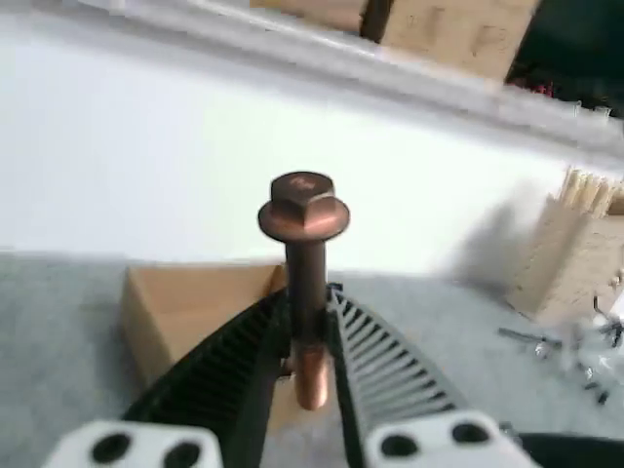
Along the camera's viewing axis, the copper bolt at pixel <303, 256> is 4 inches out.
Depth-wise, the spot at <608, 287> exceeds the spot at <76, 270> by 5 inches.
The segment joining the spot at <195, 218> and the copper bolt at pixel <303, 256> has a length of 15 inches.
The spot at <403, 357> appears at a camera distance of 4 inches.
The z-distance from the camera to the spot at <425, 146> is 21 inches.
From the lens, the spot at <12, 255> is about 16 inches away.
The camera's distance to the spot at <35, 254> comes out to 17 inches.
